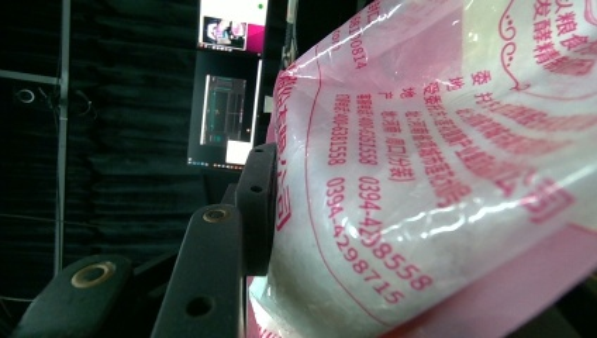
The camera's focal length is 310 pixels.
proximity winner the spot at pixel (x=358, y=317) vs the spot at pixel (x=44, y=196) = The spot at pixel (x=358, y=317)
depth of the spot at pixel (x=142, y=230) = 2.12 m
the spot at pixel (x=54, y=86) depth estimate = 1.99 m
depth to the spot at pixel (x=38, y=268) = 2.24 m
